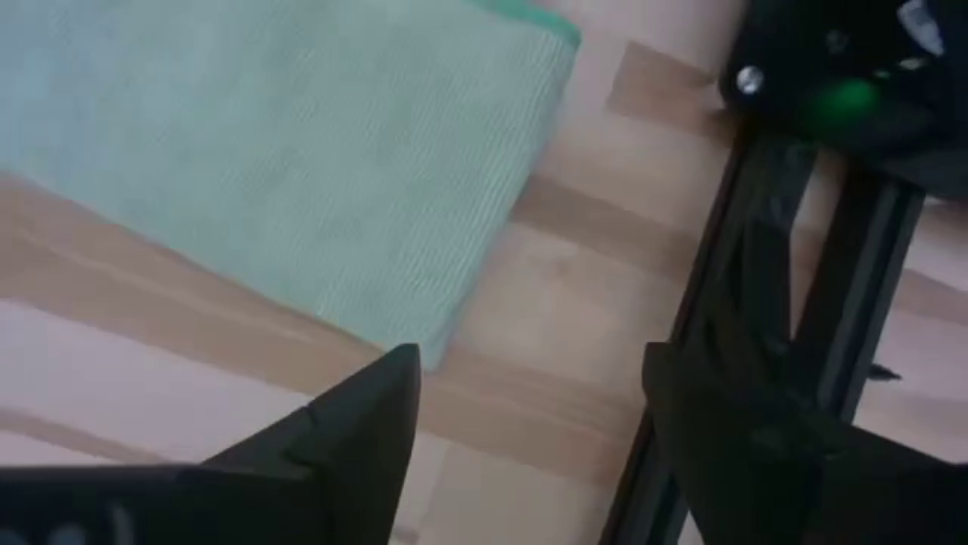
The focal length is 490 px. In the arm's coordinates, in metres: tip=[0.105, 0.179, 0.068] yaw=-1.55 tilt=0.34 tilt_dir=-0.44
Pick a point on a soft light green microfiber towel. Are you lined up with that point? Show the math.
Soft light green microfiber towel: pixel (304, 135)
Spot straight below the gripper: (481, 310)
Gap right in the picture ≈ -0.066 m
Gap up in the picture ≈ 0.066 m
Picture right, in the arm's axes = (cos(yaw), sin(yaw)) = (cos(-1.55), sin(-1.55)) = (0.021, -1.000)
Picture up, in the arm's axes = (-sin(yaw), cos(yaw)) = (1.000, 0.021)
Move = gap right · picture right + gap up · picture up = -0.066 · (0.021, -1.000) + 0.066 · (1.000, 0.021) = (0.065, 0.067) m
Target = tip + move = (0.105, 0.179) + (0.065, 0.067) = (0.170, 0.246) m
Length of the move = √(0.065² + 0.067²) = 0.093 m
Lined up (within 0.02 m)? 0.093 ≥ 0.02, so no
